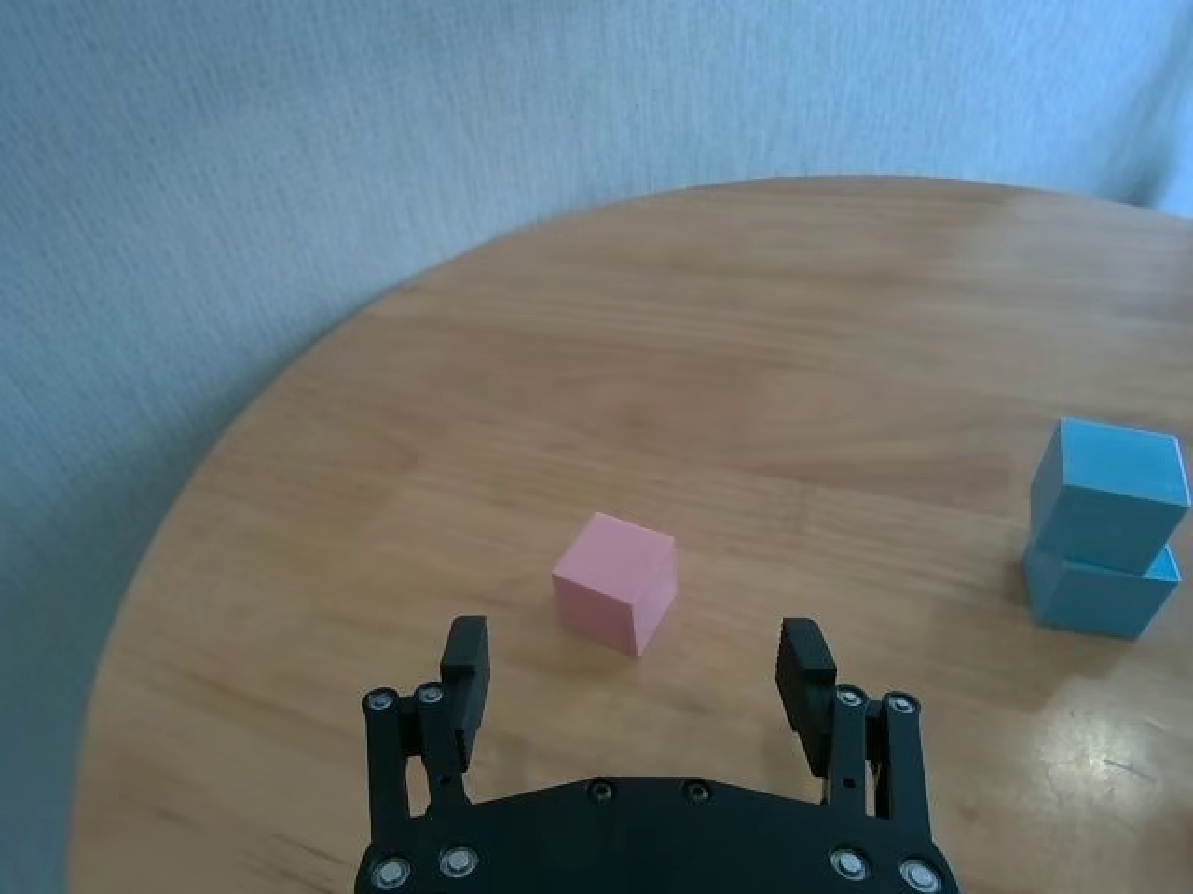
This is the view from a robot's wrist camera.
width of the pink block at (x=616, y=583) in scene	0.041m
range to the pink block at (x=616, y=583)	0.229m
